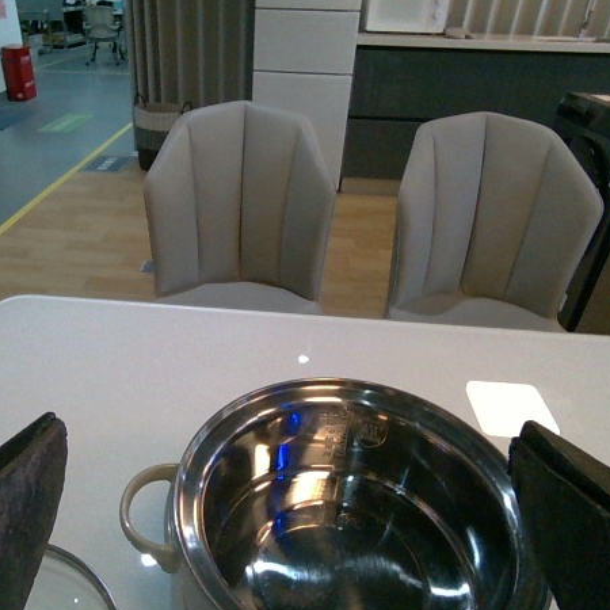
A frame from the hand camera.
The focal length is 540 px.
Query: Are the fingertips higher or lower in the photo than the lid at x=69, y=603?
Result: The fingertips are higher in the photo.
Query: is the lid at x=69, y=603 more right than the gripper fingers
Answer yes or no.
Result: No
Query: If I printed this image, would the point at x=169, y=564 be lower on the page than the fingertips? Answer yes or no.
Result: Yes.
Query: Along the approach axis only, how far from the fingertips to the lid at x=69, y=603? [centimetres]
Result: I'd say 17.7 centimetres.
